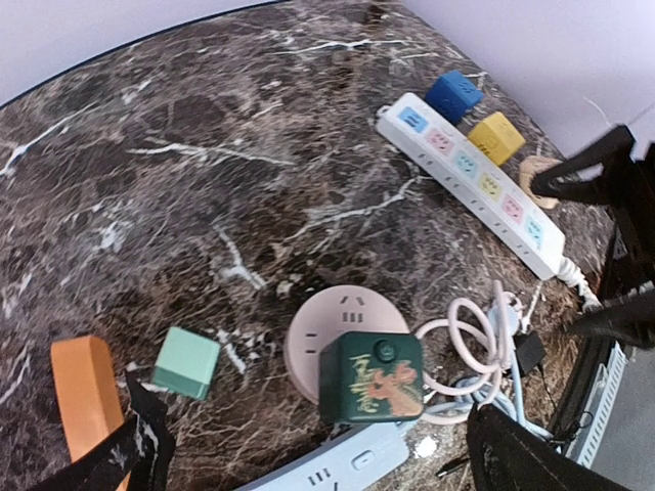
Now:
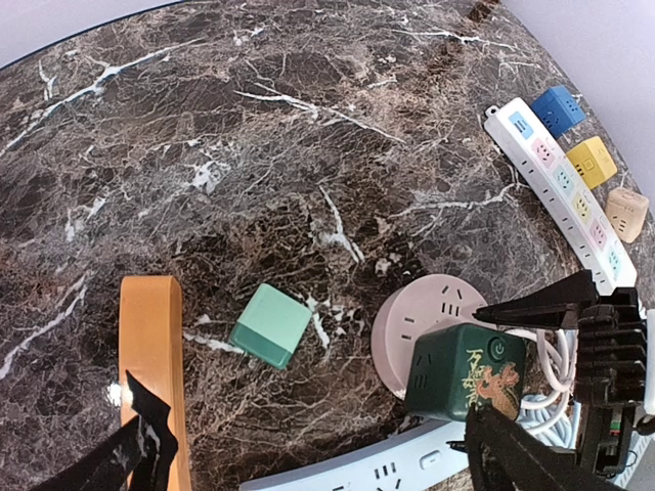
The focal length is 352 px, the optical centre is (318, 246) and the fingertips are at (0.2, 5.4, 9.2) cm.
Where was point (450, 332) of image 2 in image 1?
[336, 343]
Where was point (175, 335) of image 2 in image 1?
[107, 385]
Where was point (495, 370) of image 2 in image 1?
[387, 371]
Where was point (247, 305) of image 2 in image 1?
[161, 349]
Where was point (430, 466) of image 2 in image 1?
[364, 466]
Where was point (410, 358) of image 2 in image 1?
[317, 370]
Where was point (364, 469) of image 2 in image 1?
[298, 478]
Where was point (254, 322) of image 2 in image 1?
[169, 363]
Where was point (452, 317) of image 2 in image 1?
[355, 324]
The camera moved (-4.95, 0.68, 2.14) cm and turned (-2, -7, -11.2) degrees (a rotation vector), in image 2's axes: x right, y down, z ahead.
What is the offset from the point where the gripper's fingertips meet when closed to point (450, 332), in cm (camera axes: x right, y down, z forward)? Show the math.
Same point in image 1: (336, 343)
Lens distortion: too large to triangulate
Estimated depth ~ 18.7 cm
Right of the camera ~ 7.5 cm
Down from the camera ~ 4.9 cm
Offset = (right, down, depth) - fingertips = (7.5, 4.9, 18.7) - (0.2, 5.4, 9.2) = (7.3, -0.5, 9.5) cm
Is that point where the fingertips would close? no
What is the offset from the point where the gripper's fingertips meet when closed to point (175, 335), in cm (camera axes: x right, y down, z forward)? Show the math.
Same point in image 1: (107, 385)
Lens distortion: too large to triangulate
Estimated depth ~ 19.6 cm
Right of the camera ~ -8.6 cm
Down from the camera ~ 5.3 cm
Offset = (right, down, depth) - fingertips = (-8.6, 5.3, 19.6) - (0.2, 5.4, 9.2) = (-8.8, -0.1, 10.4) cm
Is that point where the fingertips would close? no
